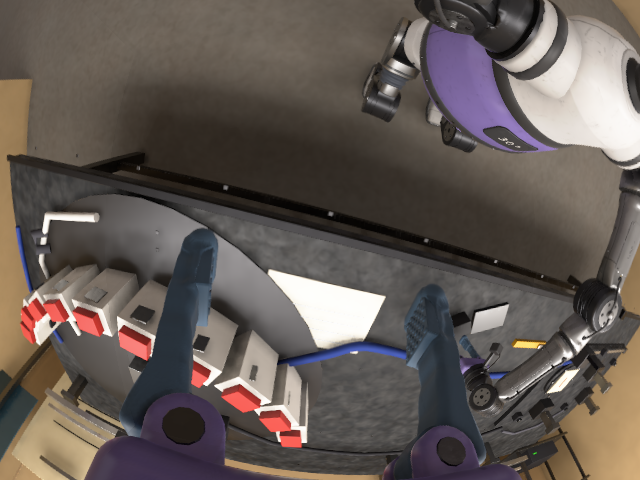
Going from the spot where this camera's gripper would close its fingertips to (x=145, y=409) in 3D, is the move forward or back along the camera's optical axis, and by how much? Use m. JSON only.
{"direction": "back", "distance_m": 0.090}

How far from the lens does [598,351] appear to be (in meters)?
0.815

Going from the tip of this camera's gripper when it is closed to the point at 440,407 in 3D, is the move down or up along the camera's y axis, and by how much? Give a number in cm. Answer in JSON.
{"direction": "down", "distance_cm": 3.1}

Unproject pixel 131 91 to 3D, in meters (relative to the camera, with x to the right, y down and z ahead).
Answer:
(-1.048, -0.826, 1.111)

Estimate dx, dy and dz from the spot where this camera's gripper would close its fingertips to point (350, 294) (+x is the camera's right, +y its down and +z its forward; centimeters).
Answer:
(7.7, 11.5, 53.6)

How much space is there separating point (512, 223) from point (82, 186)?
2.074 metres

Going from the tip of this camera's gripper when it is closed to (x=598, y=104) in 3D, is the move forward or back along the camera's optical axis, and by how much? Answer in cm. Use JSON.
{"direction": "forward", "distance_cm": 4.7}

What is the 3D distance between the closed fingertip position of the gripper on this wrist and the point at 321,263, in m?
0.512

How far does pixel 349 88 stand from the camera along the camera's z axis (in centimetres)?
116.0

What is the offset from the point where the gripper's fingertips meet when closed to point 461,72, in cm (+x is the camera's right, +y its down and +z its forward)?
(25.4, -32.1, 24.7)

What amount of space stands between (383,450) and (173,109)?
2.072 m

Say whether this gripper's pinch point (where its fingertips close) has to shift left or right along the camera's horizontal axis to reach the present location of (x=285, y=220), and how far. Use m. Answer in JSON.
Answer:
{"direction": "left", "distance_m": 0.075}

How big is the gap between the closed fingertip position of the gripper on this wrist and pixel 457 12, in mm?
306

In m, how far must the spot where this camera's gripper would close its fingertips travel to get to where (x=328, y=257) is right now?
0.506

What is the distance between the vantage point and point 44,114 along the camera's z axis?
108.0cm

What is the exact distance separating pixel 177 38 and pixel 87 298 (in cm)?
131.2

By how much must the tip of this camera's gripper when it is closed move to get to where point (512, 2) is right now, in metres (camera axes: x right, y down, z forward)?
(0.207, -0.275, 0.025)

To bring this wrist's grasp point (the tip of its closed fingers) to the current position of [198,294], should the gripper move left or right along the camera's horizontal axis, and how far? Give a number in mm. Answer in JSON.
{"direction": "left", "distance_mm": 43}

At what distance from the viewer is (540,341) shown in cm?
78.7

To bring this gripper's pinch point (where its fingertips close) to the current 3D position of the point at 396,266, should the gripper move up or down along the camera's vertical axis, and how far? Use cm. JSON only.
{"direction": "down", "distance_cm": 4.4}
